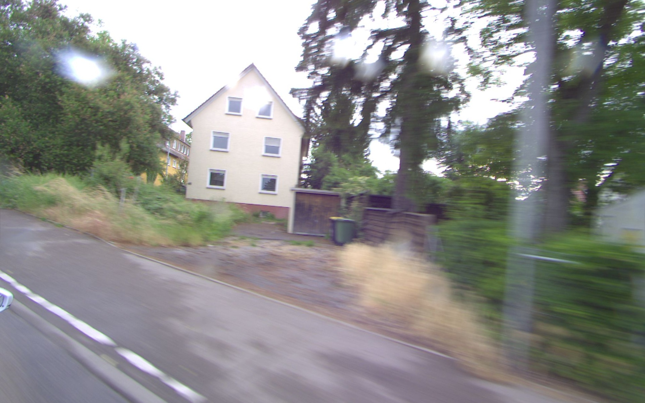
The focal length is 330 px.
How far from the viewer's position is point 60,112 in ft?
54.2

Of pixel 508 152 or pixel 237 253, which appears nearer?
pixel 237 253

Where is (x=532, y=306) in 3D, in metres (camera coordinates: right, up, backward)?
(4.71, -2.08, -7.47)

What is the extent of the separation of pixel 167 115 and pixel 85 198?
542 inches

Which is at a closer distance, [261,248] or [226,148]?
[261,248]

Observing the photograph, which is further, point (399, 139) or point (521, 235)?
point (399, 139)

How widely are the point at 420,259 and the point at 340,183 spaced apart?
1291 cm

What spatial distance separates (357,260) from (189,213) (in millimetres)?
6936

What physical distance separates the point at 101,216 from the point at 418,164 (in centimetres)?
809

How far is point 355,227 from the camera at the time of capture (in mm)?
13304

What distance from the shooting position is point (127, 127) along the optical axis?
55.2 ft

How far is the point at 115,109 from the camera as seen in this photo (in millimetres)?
16322

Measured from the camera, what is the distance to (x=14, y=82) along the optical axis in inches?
626

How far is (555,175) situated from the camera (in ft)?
25.6

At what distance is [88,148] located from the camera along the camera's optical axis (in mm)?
15424

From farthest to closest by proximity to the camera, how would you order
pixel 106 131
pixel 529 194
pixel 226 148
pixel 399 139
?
1. pixel 226 148
2. pixel 106 131
3. pixel 399 139
4. pixel 529 194

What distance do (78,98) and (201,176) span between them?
32.8 feet

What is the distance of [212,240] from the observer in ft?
37.0

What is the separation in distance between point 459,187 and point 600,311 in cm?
1239

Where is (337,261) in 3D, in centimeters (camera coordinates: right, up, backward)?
(35, -132, -889)

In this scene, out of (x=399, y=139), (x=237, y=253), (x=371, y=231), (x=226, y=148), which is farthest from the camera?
(x=226, y=148)

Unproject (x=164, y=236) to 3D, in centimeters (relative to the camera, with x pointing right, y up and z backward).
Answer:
(-436, -69, -906)

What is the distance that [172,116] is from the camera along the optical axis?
21301mm
